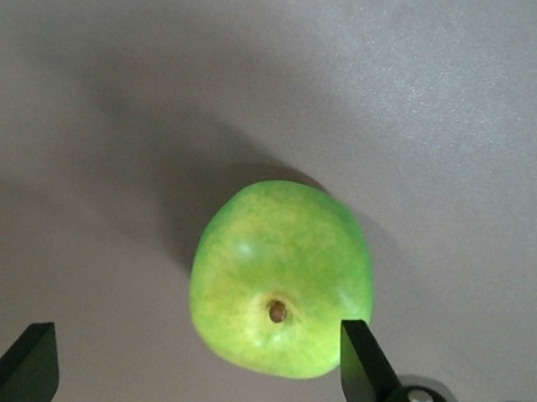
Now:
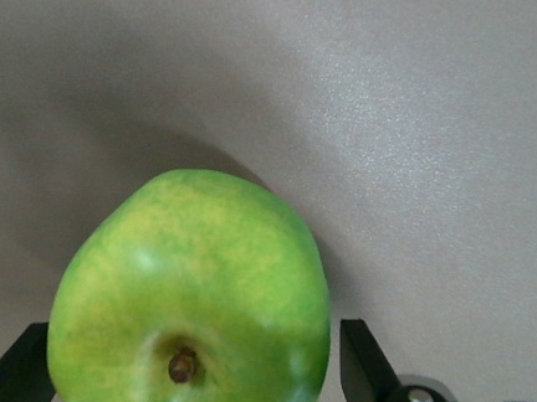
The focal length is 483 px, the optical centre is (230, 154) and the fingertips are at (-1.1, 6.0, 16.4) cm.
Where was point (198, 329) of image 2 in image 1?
[286, 289]
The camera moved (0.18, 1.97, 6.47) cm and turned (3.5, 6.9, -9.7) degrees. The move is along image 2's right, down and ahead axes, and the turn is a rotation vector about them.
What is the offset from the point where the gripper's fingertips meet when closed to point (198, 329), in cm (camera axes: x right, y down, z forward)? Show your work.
In image 1: (286, 289)
Lens distortion: small
Without the rotation = (286, 289) rotated by (-3.5, -6.9, 9.7) degrees = (202, 323)
Disparity in y = 323 - 329 = -6 px, too small to triangulate
Depth: about 11.8 cm
Right of the camera = (x - centre x) * depth / focal length = (198 - 230) * 11.8 / 483 = -0.8 cm
Down from the camera = (y - centre y) * depth / focal length = (329 - 154) * 11.8 / 483 = 4.3 cm
From the fingertips = (right, down, depth) - fingertips = (-0.8, 4.3, 11.8) - (-1.1, 6.0, 16.4) = (0.3, -1.7, -4.6) cm
Would closing now pinch that exact spot? no
